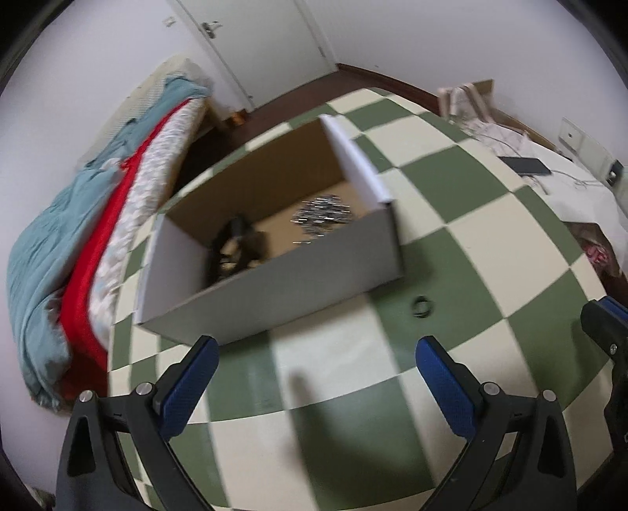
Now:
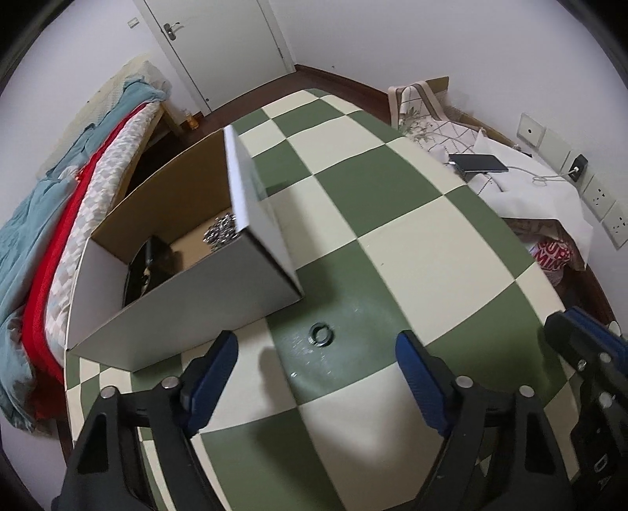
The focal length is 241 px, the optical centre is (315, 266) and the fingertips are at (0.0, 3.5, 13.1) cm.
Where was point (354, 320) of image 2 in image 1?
[449, 294]
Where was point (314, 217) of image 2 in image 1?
[405, 205]
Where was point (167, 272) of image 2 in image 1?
[255, 250]
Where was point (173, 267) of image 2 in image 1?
[261, 246]
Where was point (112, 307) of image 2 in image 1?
[189, 285]
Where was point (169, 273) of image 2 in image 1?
[258, 251]
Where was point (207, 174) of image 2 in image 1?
[300, 157]
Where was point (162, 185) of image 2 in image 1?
[254, 165]
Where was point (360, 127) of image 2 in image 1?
[431, 127]
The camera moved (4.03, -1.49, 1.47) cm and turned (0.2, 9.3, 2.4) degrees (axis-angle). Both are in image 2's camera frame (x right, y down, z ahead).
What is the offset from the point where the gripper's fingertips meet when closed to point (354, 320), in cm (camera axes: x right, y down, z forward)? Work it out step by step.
Same point in image 1: (449, 294)
Lens distortion: too large to triangulate
Depth ≈ 13.2 cm
Right of the camera = (x - centre x) × depth / focal length = (354 - 315) × 13.2 / 241 = 2.1 cm
Down from the camera = (y - centre y) × depth / focal length = (320 - 266) × 13.2 / 241 = 3.0 cm
From the fingertips = (right, down, depth) - fingertips = (2.1, 3.0, 13.2) - (0.0, 3.5, 13.1) = (2.1, -0.5, 0.1) cm
Between the fingers? maybe
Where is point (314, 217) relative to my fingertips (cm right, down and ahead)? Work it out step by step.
Same point in image 1: (405, 205)
Lens distortion: too large to triangulate
Depth ≈ 17.4 cm
Right of the camera = (x - centre x) × depth / focal length = (314 - 315) × 17.4 / 241 = -0.1 cm
Down from the camera = (y - centre y) × depth / focal length = (217 - 266) × 17.4 / 241 = -3.5 cm
From the fingertips = (right, down, depth) - fingertips = (-0.1, -3.5, 17.4) - (0.0, 3.5, 13.1) = (-0.1, -7.0, 4.3) cm
Between the fingers? no
